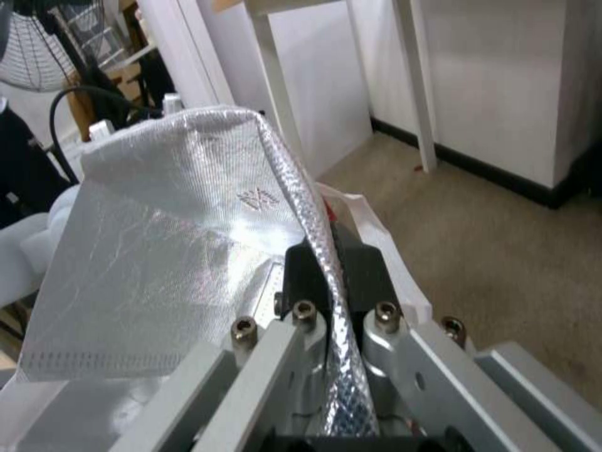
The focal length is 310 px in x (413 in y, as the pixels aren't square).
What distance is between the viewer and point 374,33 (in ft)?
4.306

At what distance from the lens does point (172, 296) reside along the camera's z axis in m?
0.203

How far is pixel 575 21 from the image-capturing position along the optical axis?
69.7cm

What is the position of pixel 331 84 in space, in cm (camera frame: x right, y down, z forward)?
(13.7, -50.5, 143.6)

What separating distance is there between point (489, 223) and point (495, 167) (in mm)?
172

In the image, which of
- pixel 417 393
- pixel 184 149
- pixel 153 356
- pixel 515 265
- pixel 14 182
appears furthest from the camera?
pixel 14 182

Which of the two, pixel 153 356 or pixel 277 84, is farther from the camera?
pixel 277 84

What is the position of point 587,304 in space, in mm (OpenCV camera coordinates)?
(662, 135, 698)

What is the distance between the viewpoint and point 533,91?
0.808 metres

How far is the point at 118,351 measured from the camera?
19.4 cm

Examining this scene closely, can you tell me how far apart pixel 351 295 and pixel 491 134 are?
1.099 metres

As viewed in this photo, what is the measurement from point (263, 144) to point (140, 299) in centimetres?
12.4

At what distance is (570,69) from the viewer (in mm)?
743

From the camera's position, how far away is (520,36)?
2.567 ft

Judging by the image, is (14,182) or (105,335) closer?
(105,335)

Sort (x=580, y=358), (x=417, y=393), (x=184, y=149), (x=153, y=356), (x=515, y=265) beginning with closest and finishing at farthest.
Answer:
(x=417, y=393) < (x=184, y=149) < (x=153, y=356) < (x=580, y=358) < (x=515, y=265)

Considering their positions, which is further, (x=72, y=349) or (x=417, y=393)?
(x=72, y=349)

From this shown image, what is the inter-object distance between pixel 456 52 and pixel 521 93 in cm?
22.9

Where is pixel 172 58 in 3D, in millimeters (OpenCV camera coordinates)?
(-520, -507, 1208)

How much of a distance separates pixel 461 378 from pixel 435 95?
123.2 centimetres

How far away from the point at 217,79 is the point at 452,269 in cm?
98.7

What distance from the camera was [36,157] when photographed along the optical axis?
119.2 centimetres

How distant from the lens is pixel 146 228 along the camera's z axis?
19.6cm
